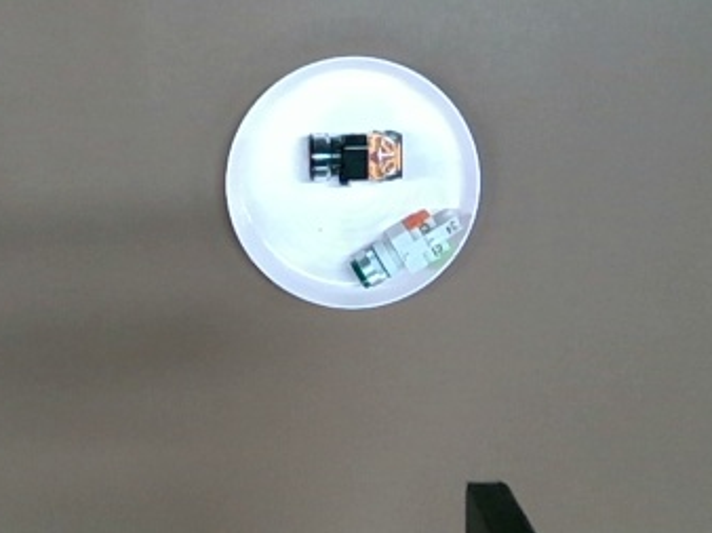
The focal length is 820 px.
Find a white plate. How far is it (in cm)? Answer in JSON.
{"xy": [300, 226], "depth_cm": 61.3}
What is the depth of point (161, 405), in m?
0.640
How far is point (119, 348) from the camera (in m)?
0.635
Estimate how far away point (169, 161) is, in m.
0.613
